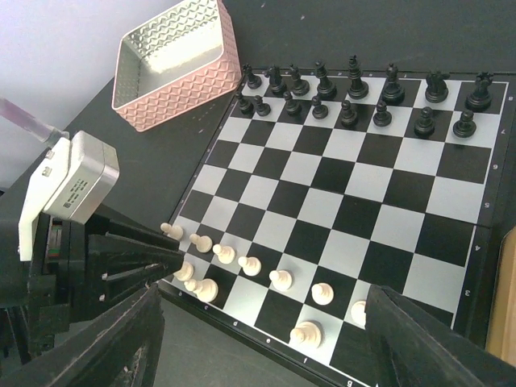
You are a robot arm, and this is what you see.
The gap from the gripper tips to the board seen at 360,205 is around 182 millimetres.
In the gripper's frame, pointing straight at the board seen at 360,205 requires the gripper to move down.
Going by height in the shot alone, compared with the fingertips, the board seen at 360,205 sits higher.
